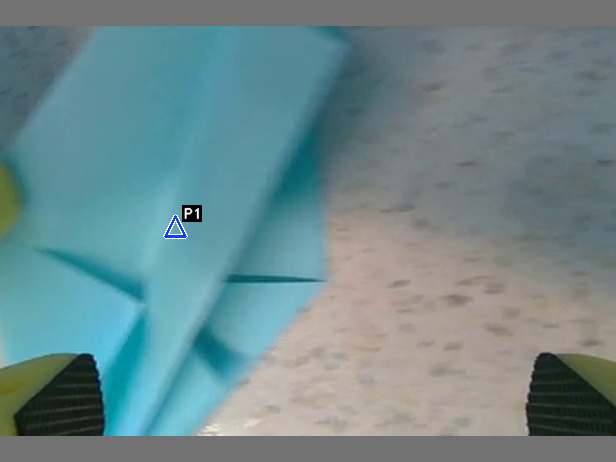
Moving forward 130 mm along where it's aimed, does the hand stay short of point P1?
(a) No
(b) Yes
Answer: (a)
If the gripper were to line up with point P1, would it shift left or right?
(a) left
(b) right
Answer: (a)
